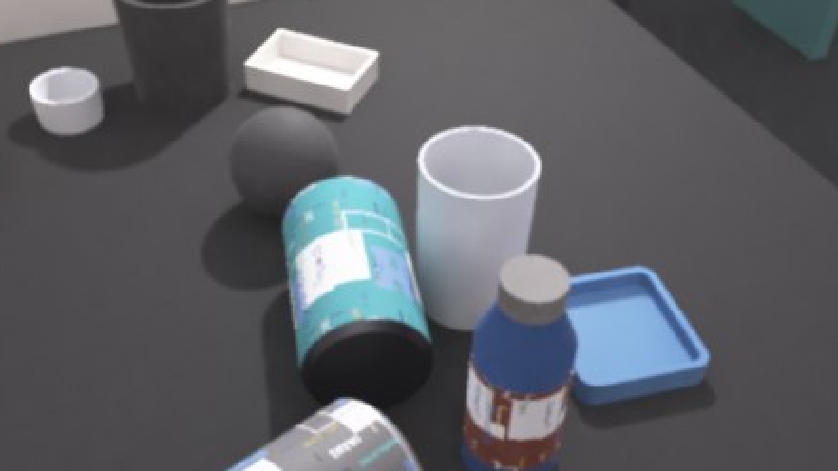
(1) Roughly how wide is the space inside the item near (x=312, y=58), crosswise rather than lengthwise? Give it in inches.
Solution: 2.0 inches
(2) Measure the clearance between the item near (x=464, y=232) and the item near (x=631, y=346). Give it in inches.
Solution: 0.3 inches
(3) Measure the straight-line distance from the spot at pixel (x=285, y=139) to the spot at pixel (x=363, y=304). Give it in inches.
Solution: 5.9 inches
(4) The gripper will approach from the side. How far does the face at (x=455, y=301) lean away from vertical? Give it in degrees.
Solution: 2 degrees
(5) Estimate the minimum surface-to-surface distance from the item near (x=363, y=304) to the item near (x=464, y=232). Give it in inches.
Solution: 0.2 inches
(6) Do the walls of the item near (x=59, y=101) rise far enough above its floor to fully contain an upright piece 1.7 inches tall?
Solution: no
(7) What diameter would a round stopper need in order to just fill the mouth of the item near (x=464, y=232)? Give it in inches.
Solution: 2.3 inches
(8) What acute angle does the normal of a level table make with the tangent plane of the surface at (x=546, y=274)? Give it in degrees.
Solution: 90 degrees
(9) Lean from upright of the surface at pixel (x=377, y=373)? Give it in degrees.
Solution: 0 degrees
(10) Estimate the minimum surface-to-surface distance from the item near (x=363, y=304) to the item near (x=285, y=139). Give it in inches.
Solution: 1.0 inches
